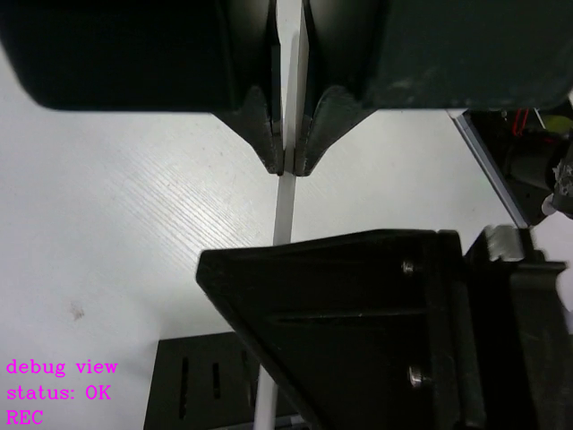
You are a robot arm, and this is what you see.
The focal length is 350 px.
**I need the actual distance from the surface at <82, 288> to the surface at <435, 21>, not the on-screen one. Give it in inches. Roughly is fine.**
16

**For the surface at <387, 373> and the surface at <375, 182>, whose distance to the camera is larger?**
surface at <375, 182>

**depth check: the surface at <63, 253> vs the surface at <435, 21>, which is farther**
surface at <63, 253>

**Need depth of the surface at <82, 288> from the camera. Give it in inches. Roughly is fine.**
14

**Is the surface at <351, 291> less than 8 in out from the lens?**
Yes

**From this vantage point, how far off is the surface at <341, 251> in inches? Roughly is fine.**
4

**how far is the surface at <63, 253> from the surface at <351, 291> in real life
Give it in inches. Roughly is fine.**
13

